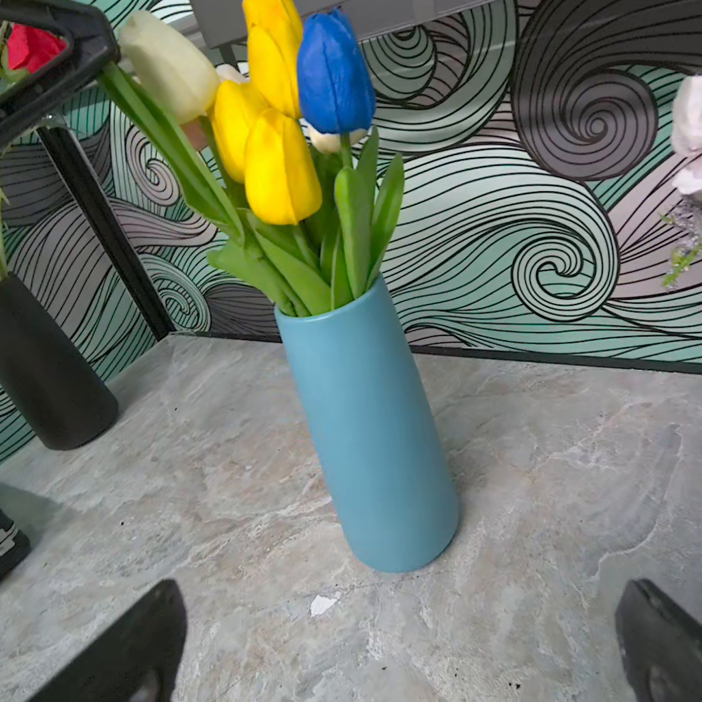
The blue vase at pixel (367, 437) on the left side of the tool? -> Yes.
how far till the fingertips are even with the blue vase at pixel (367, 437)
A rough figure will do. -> 7 in.
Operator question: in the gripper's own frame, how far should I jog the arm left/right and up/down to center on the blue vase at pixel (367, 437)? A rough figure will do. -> 1 in left, then 4 in down.
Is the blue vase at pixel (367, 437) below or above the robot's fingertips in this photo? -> Above.
